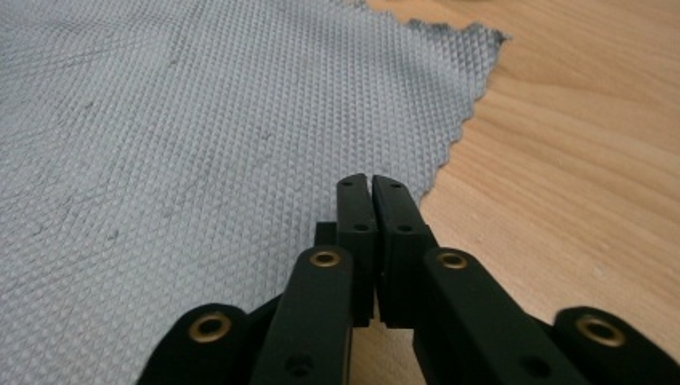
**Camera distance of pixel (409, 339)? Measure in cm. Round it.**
roughly 10cm

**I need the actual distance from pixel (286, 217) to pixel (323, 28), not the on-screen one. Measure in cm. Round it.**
roughly 10cm

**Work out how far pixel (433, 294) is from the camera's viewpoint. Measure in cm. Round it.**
roughly 7cm

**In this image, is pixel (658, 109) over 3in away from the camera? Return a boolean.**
true

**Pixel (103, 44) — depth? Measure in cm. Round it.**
roughly 15cm

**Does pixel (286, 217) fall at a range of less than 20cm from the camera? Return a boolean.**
true

